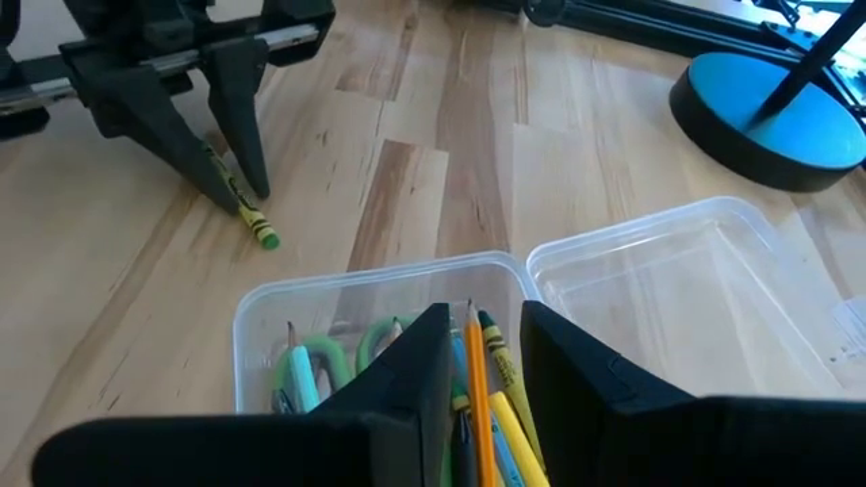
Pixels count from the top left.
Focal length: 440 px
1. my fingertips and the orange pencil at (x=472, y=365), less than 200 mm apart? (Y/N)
Y.
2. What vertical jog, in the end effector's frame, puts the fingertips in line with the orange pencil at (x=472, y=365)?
56 mm down.
